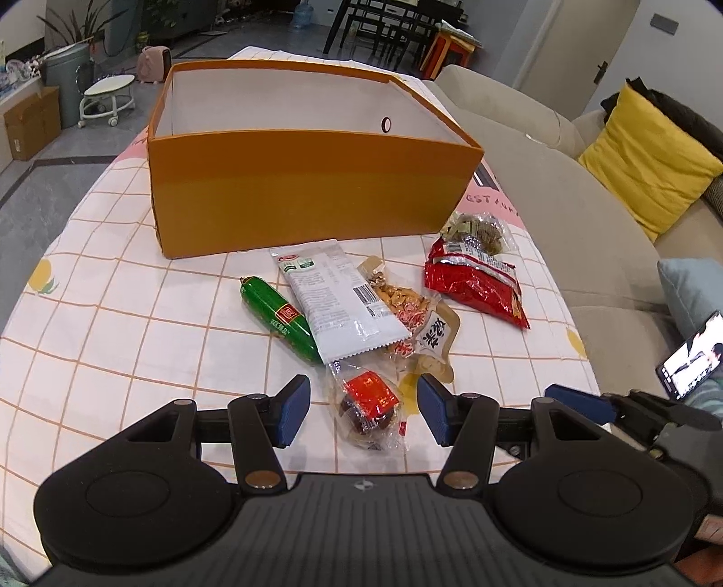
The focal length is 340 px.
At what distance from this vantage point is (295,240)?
30.3 cm

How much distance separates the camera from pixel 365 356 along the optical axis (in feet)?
0.71

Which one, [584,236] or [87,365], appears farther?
[584,236]

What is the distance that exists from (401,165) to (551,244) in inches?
13.58

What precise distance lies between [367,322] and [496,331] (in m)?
0.15

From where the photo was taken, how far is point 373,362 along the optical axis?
0.710ft

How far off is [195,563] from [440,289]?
0.971ft

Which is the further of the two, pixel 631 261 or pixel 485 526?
pixel 631 261

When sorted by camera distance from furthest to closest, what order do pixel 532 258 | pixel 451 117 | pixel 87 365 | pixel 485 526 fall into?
pixel 451 117
pixel 532 258
pixel 87 365
pixel 485 526

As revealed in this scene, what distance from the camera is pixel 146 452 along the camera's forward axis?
60 mm

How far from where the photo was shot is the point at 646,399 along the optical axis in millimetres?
158

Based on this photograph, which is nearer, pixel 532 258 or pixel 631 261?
pixel 532 258

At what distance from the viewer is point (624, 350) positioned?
0.38 meters

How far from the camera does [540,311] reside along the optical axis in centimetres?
35.4

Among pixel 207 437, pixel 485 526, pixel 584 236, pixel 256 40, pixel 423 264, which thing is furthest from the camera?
pixel 256 40

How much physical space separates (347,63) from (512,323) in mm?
927

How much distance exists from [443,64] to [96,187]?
288.8 cm

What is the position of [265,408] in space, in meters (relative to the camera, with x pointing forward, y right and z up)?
(0.105, -0.032, -0.035)

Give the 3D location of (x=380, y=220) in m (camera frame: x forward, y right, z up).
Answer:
(0.326, 0.017, 0.081)

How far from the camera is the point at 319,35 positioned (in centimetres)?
314.4

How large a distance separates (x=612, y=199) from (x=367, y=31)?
431.0 centimetres

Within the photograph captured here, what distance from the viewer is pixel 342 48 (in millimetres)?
2889

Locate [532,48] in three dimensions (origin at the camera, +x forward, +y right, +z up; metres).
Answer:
(1.769, 1.283, 1.927)
